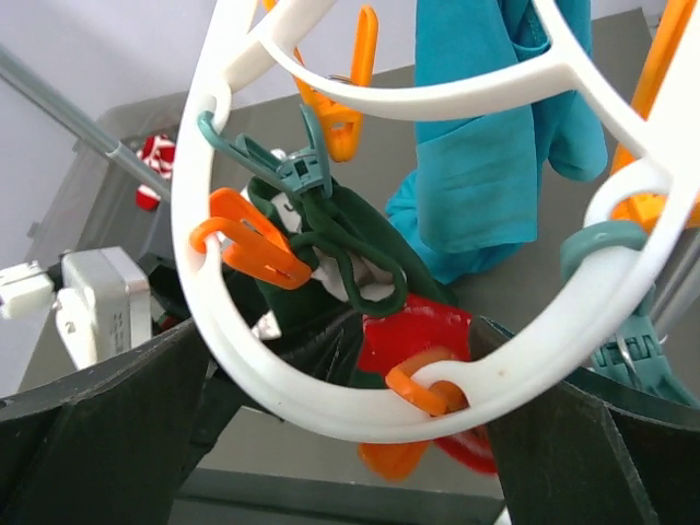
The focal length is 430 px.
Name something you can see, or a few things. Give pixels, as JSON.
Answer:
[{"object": "white ring", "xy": [328, 411]}, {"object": "orange clip", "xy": [420, 392]}]

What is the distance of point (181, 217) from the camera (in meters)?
0.125

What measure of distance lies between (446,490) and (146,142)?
0.940 meters

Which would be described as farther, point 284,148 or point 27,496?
point 284,148

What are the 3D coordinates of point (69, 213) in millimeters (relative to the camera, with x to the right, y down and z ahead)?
(-582, -109, 880)

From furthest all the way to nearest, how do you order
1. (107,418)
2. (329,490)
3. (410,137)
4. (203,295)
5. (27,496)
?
1. (410,137)
2. (329,490)
3. (203,295)
4. (107,418)
5. (27,496)

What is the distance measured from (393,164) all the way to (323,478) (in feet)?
1.554

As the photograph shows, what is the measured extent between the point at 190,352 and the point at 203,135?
65mm

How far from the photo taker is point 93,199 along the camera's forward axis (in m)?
0.936

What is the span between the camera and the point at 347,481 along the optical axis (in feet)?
1.695

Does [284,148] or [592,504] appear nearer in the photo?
[592,504]

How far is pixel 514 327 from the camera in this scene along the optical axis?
0.522 meters

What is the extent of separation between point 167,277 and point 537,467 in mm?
226

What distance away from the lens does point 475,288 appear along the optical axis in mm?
563

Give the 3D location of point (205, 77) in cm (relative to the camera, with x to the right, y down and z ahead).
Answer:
(-4.4, -5.7, 12.8)

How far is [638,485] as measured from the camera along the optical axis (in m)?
0.064

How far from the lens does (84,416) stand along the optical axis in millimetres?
76

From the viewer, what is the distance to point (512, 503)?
11.1 centimetres
